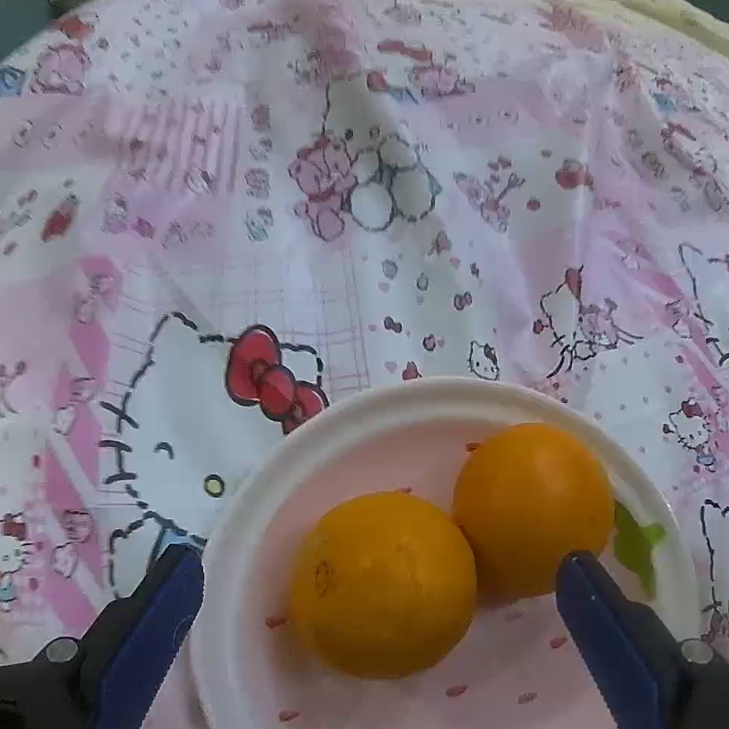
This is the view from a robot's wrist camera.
Give your best guess for how wide the orange located at (385, 573) is.
5.8 cm
Camera-to-orange located at (385, 573) range?
12.9 cm
